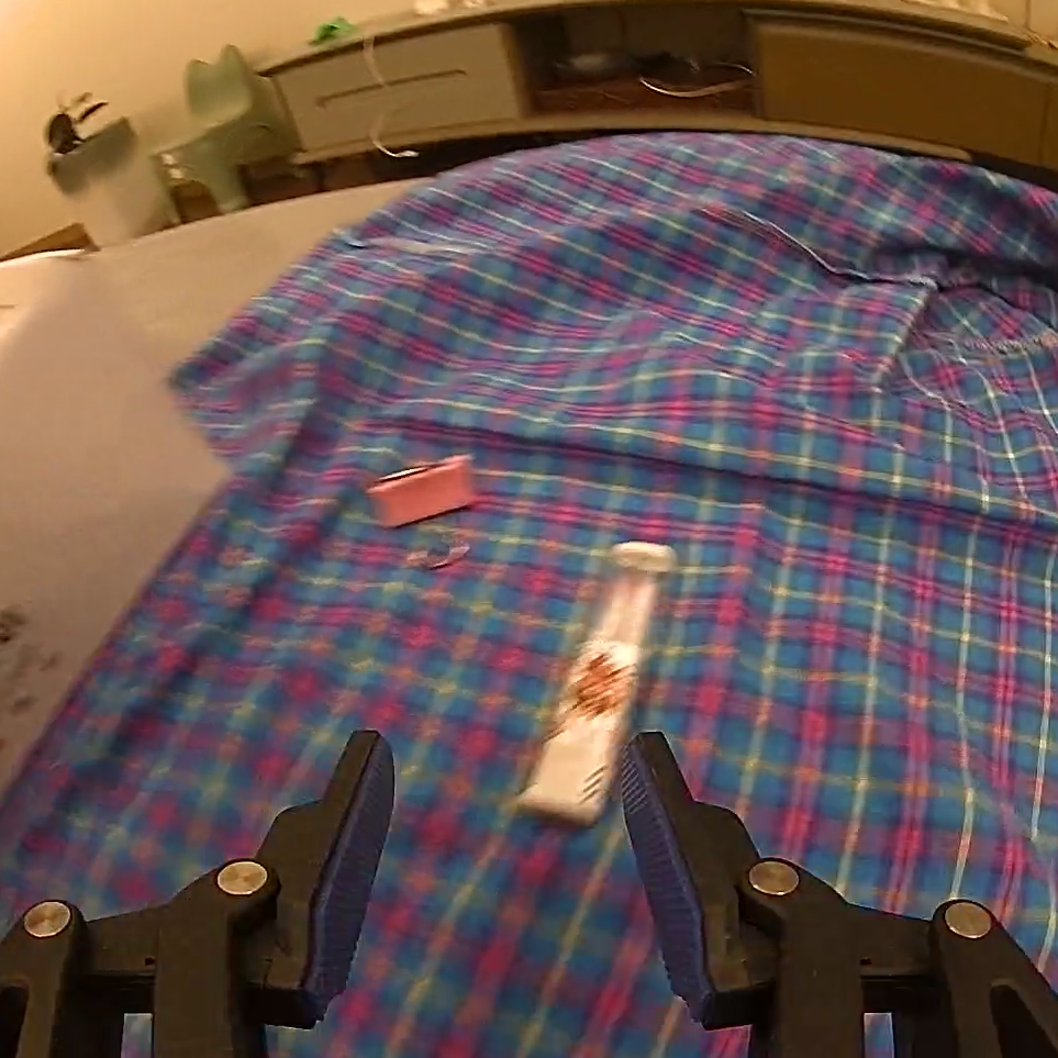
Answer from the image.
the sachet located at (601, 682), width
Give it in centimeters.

1.9

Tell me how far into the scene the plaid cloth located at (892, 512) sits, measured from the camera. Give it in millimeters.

185

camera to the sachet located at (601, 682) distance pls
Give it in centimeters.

17.4

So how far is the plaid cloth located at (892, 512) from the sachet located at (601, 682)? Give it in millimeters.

107

